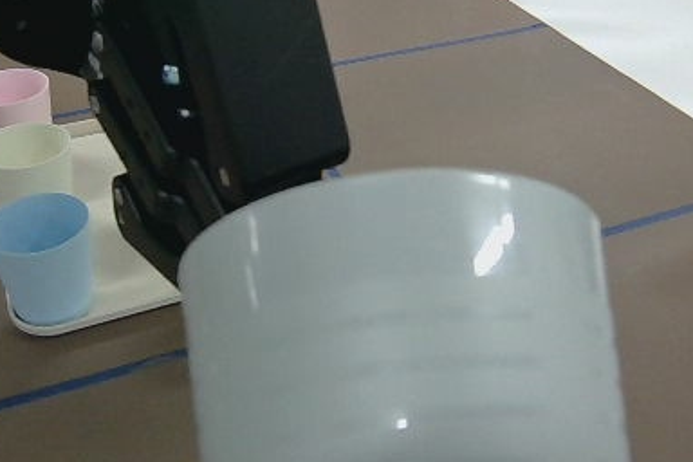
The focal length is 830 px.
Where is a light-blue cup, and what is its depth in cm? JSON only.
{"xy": [36, 237], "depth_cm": 65.1}
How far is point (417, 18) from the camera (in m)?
1.143
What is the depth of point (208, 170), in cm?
21.6
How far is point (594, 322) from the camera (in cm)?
16.2
